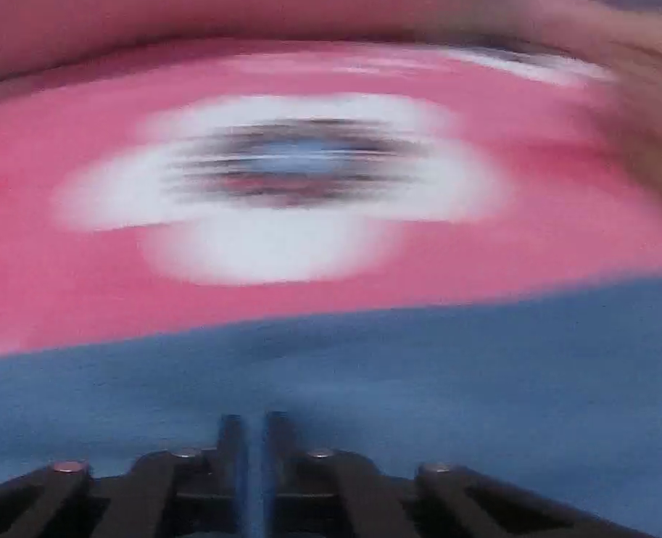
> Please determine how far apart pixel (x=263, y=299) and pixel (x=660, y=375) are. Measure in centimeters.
Somewhere around 15.6 cm.
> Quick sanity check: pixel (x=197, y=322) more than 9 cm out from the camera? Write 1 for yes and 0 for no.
1
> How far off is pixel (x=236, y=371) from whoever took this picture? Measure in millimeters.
163 mm or so.
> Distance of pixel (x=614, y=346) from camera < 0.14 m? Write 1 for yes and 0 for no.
0
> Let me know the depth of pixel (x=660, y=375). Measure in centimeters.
The camera is 16.4 cm from pixel (x=660, y=375).
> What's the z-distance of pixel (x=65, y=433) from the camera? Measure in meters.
Maybe 0.140 m.
